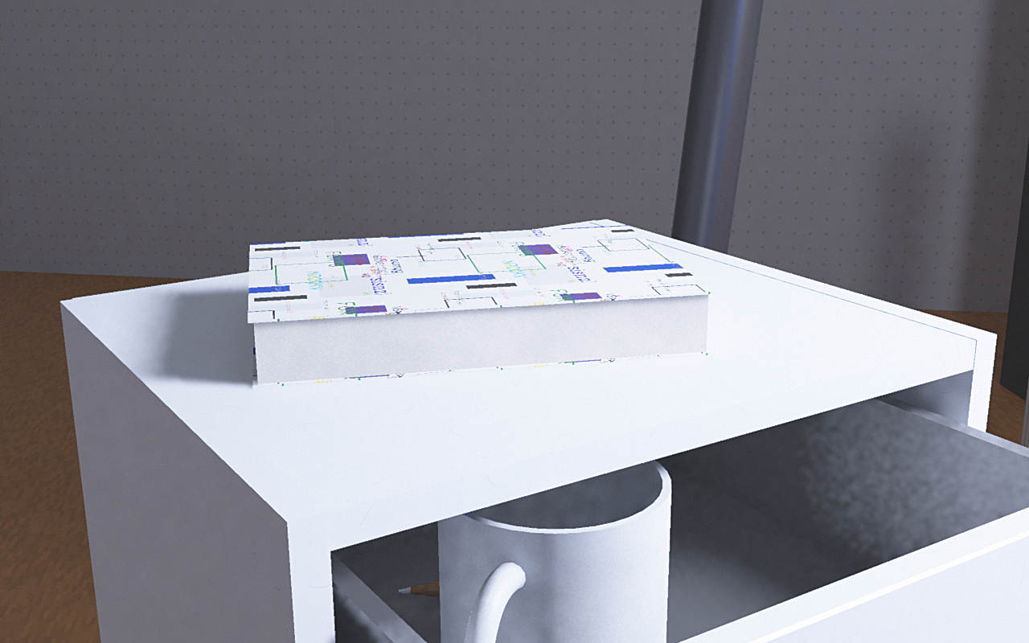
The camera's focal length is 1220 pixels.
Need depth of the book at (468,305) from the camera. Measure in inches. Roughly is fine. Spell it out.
Nineteen inches
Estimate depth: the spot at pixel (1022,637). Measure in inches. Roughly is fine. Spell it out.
Fifteen inches
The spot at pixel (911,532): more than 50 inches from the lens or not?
No
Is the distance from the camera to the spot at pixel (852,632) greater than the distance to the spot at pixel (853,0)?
No
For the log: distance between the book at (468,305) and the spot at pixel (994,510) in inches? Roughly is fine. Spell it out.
Nine inches
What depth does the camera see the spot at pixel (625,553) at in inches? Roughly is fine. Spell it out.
Sixteen inches
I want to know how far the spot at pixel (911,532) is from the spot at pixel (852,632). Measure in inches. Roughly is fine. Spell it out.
Eight inches
